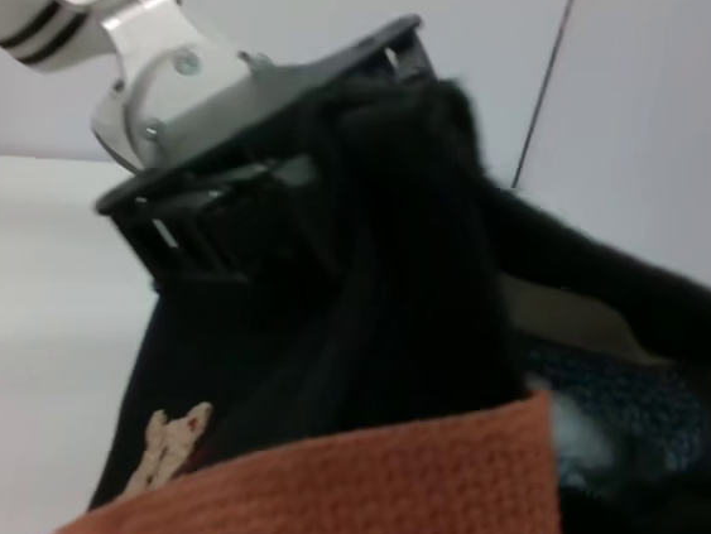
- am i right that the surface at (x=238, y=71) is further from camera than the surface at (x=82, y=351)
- No
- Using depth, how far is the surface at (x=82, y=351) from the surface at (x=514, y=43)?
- 542 mm
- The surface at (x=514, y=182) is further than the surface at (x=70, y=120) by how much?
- 161 mm
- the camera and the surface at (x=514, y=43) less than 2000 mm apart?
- Yes
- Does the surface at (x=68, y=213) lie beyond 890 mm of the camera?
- No
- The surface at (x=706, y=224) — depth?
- 609 mm
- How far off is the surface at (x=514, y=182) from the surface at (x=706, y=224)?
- 321 mm
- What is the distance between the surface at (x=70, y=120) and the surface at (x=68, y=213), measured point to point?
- 119 mm
